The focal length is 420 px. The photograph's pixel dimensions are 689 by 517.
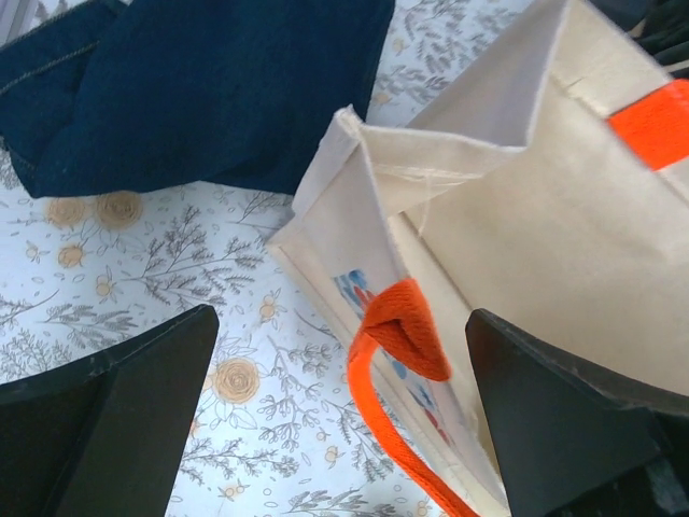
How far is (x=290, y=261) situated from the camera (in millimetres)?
381

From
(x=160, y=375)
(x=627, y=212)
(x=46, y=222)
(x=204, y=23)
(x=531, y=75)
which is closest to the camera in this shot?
(x=160, y=375)

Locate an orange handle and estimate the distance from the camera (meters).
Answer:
(404, 329), 0.143 meters

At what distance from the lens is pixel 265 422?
36.4 centimetres

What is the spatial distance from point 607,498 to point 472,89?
20.0 centimetres

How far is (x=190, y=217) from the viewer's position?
37.0cm

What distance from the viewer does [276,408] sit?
14.45 inches

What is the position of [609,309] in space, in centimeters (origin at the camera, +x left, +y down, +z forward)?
(-18.4, 3.1, 29.2)

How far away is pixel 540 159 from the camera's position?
239 mm

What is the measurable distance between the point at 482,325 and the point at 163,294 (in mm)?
300

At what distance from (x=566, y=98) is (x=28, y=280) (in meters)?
0.404

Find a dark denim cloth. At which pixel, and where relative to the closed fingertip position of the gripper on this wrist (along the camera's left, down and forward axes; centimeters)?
[215,87], offset (9.1, -14.6, 15.0)

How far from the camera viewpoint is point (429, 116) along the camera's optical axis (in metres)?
0.263

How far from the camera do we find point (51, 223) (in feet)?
1.140

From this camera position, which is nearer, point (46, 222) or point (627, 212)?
point (627, 212)

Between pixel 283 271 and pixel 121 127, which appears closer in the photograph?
pixel 121 127

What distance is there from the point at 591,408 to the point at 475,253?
0.952 ft

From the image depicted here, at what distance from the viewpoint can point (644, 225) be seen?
235 mm

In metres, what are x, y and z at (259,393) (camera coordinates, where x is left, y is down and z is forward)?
(0.077, 0.112, 0.366)
